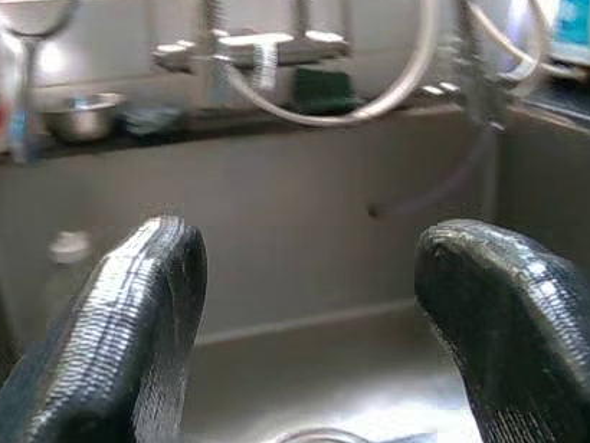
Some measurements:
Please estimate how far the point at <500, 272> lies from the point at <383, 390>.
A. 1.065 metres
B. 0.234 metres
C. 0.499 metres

C

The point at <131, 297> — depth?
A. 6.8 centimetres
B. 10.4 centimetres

A

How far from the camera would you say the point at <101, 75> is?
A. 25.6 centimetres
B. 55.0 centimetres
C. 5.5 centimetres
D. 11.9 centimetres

B

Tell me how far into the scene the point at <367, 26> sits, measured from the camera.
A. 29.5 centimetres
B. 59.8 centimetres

B

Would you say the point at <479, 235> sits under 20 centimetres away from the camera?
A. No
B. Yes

B

